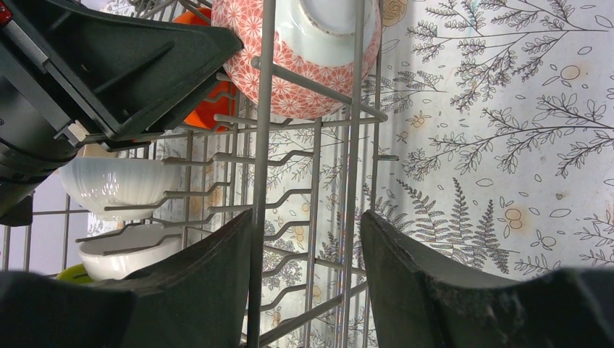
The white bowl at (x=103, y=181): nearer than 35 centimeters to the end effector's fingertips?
yes
